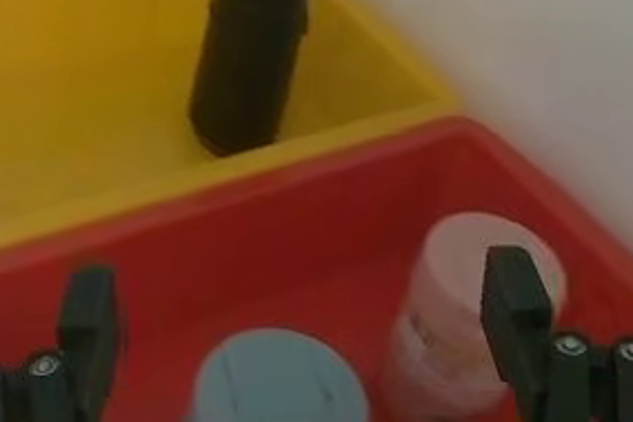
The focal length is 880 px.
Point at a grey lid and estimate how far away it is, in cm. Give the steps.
Position in the image: (278, 396)
Opposite edges: (192, 404), (360, 388)
Apparent size = √((360 - 192)² + (404 - 388)²) = 169 px
Real size ≈ 4.8 cm
Depth = focal length · real size / apparent size = 880 · 4.8 / 169 = 25.0 cm
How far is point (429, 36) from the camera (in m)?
0.44
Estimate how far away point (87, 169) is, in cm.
41.7
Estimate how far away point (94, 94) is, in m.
0.46
